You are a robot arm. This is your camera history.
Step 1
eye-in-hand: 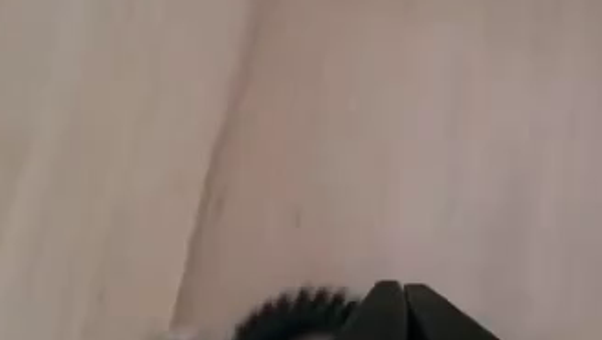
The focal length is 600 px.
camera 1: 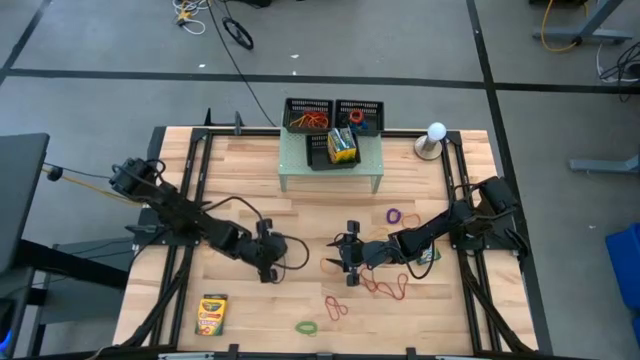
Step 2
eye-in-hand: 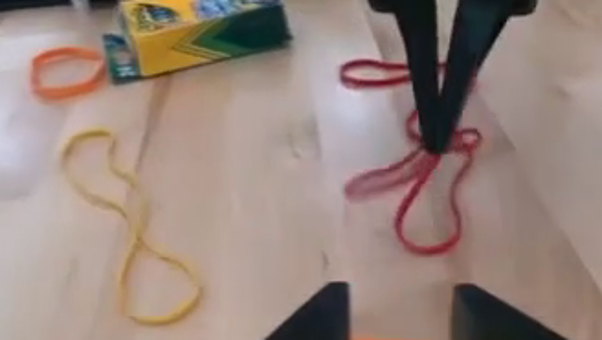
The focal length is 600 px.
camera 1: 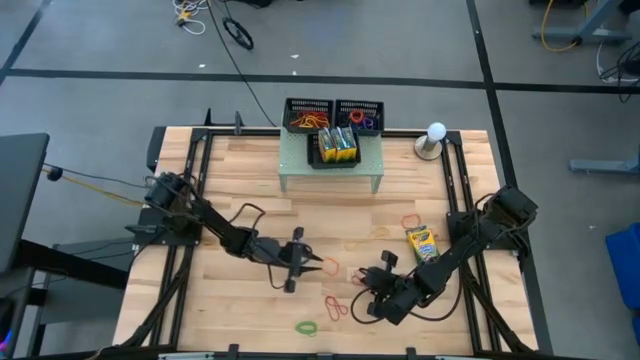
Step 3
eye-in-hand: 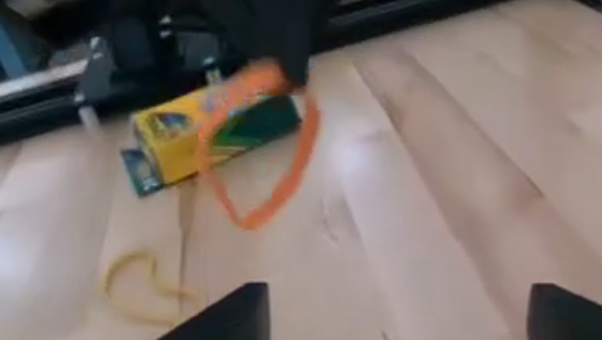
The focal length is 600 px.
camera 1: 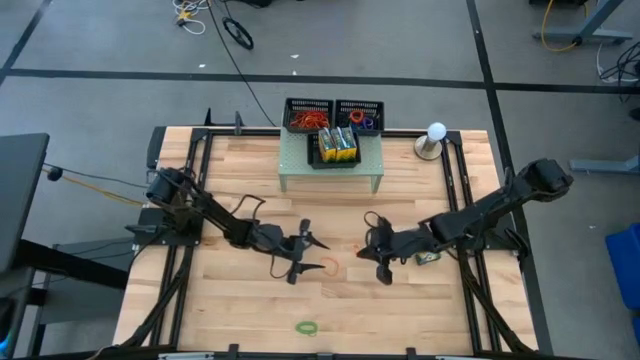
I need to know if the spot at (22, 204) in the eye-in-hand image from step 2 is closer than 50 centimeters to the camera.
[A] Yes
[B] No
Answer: [A]
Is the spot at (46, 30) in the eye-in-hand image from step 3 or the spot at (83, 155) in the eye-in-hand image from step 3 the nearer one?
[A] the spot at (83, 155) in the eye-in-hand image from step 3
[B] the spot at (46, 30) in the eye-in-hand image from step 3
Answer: [B]
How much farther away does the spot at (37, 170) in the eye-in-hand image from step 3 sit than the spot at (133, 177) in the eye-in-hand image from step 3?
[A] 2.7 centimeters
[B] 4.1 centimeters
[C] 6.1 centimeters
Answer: [C]
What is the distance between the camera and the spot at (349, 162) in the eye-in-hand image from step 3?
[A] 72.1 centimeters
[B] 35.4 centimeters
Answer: [B]
